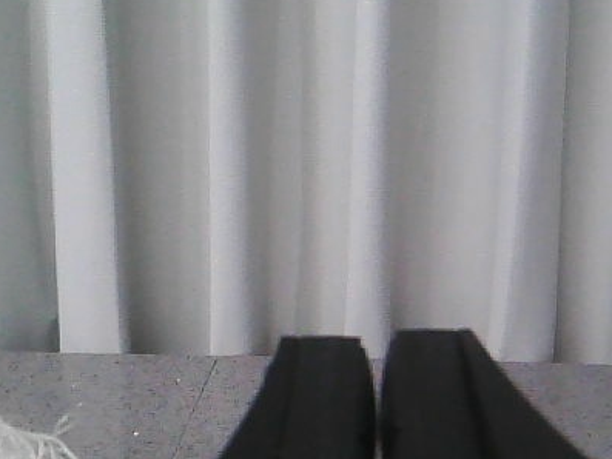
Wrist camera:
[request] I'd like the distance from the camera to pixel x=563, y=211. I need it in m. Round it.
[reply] 0.73 meters
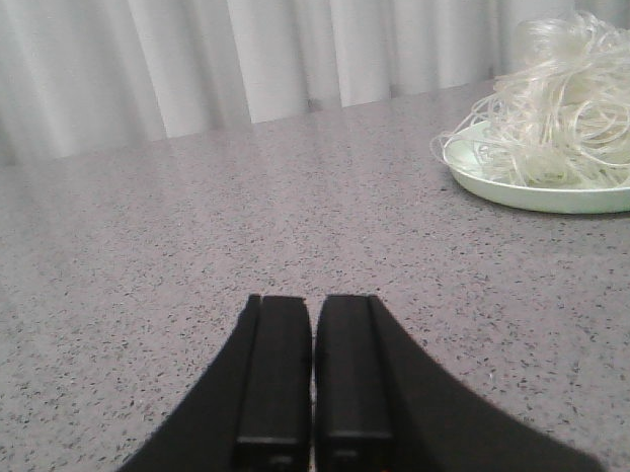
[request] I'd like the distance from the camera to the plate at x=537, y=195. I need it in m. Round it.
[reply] 0.31 meters
